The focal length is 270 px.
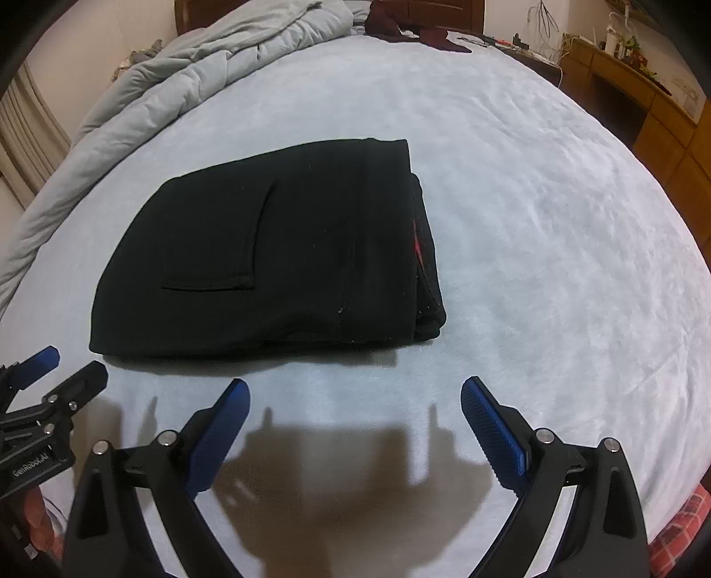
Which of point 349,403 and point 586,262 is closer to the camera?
point 349,403

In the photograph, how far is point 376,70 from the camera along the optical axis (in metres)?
0.488

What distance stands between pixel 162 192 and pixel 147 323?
16.6 centimetres

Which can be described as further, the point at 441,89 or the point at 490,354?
the point at 441,89

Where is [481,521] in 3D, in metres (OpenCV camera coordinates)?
(0.081, 0.140, 0.118)

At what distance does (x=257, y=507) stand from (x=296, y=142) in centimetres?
40.8

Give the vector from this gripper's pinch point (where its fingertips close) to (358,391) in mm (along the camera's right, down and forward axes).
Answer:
(1, 20, 39)

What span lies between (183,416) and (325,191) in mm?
201

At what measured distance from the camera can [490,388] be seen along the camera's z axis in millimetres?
160

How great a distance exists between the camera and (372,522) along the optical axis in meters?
0.127

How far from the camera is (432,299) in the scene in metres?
0.158

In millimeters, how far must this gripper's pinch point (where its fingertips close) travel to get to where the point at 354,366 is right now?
48

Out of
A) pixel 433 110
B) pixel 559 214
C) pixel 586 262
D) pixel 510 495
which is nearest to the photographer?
pixel 510 495

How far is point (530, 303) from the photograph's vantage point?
18.4cm

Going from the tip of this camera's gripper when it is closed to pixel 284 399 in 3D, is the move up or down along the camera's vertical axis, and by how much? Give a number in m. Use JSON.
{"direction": "down", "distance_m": 0.028}

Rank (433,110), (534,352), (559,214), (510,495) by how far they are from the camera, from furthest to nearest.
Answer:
1. (433,110)
2. (559,214)
3. (534,352)
4. (510,495)

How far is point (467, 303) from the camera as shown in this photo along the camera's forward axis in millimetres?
190

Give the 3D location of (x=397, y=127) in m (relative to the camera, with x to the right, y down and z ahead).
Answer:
(0.060, -0.247, 0.327)

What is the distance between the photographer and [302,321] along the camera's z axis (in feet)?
0.483

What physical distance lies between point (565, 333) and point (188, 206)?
1.147ft

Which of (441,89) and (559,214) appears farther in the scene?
(441,89)

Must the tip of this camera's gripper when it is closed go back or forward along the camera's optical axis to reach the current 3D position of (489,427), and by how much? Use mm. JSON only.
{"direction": "back", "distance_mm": 46}

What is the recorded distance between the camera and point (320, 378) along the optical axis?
17.5 cm

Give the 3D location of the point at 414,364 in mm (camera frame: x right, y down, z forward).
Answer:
(39, 41, 173)

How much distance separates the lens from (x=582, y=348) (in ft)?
0.529

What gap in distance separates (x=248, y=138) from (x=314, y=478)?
1.507ft

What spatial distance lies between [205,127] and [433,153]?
1.524ft
